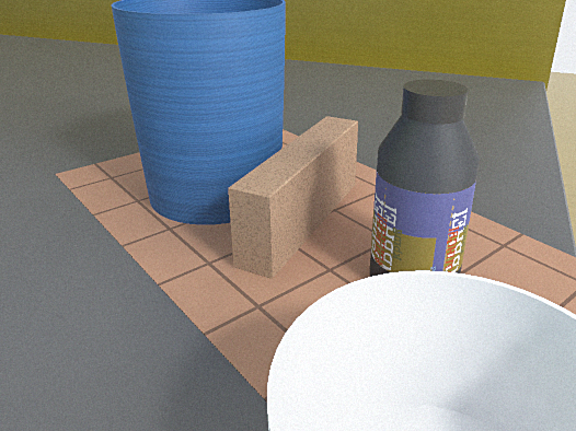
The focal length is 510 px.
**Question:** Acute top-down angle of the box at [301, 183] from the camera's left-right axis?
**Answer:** 63 degrees

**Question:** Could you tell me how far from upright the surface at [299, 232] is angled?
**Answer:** 0 degrees

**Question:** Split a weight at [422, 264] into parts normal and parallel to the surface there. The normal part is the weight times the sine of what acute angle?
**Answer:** 0 degrees

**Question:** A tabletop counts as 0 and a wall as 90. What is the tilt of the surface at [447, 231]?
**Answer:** 90 degrees

